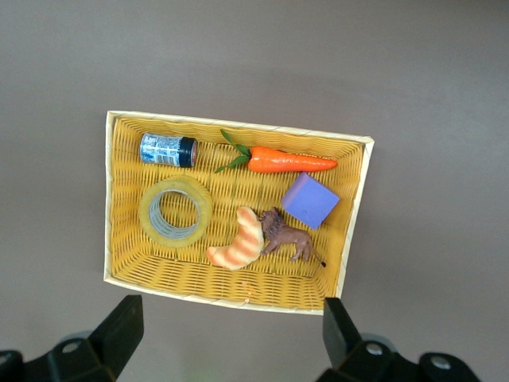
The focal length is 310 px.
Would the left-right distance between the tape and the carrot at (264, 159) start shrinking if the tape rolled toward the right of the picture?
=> yes
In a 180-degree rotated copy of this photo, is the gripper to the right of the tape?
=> no
